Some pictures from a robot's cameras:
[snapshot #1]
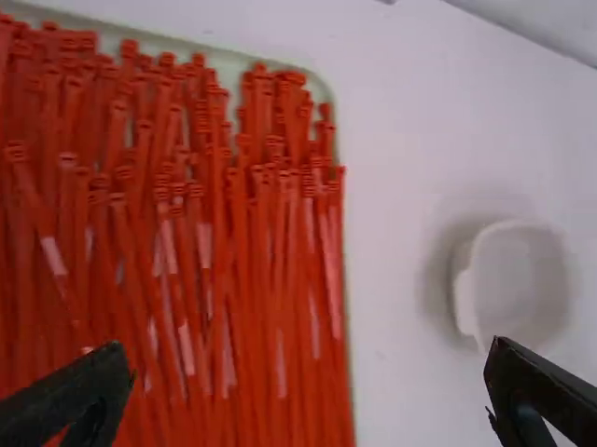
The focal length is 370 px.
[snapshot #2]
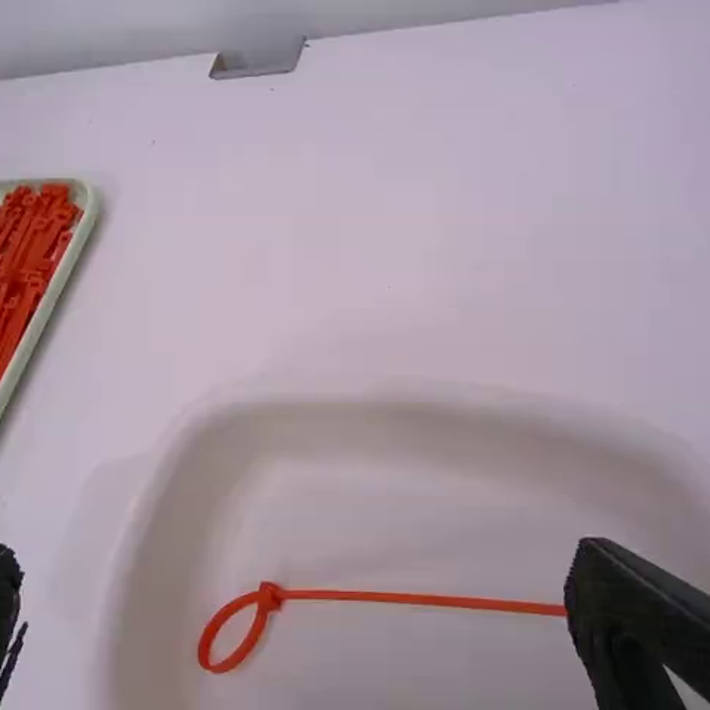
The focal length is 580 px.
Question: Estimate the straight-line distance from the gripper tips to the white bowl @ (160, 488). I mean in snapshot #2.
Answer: About 12.8 centimeters

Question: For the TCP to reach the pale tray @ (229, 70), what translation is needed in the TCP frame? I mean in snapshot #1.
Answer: 5.7 centimeters left, 5.9 centimeters up, 22.0 centimeters forward

